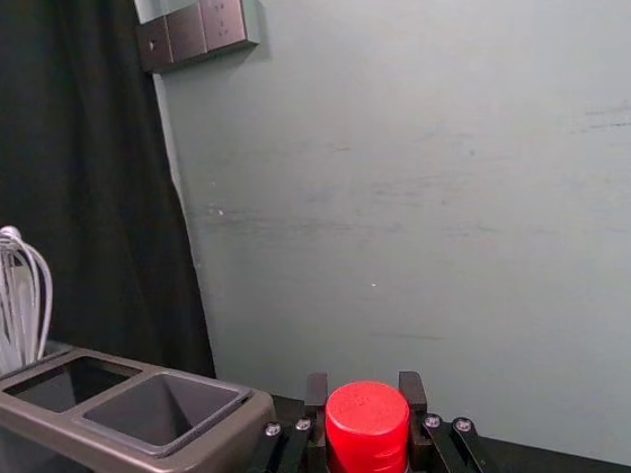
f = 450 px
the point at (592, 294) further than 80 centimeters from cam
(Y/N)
N.
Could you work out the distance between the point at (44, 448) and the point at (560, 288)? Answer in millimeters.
611 millimeters.
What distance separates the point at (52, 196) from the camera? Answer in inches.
32 inches.
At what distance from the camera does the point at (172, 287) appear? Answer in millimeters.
916 millimeters.
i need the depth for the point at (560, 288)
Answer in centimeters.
61 centimeters.
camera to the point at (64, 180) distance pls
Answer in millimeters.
824 millimeters.
